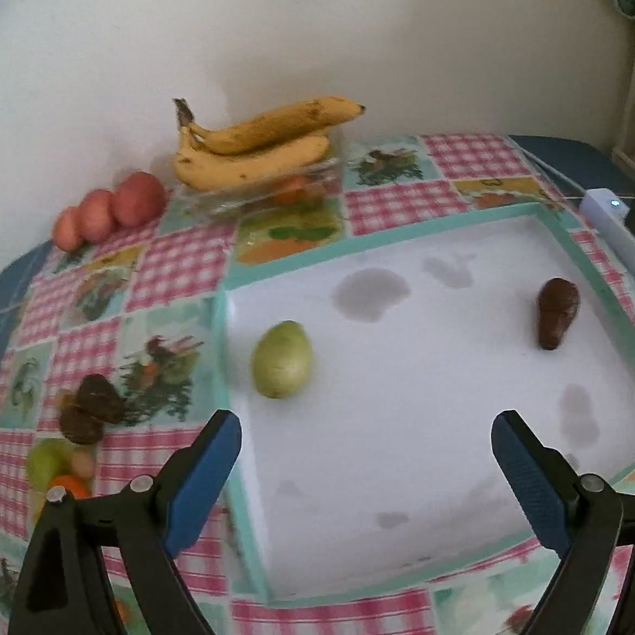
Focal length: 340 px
<question>Tell me how far into the scene the dark brown fruit sits, measured from the camera. Measure in millimetres. Tell me briefly.</question>
<answer>Around 211 mm.</answer>
<question>For the green pear, is its width over 100 mm? True or false?</question>
<answer>false</answer>
<question>Which is further into the scene, the white power strip or the white tray? Tell me briefly.</question>
<answer>The white power strip, I'd say.</answer>
<question>Which is the more faraway one, the bananas or the green pear? Tell me briefly.</question>
<answer>Probably the bananas.</answer>
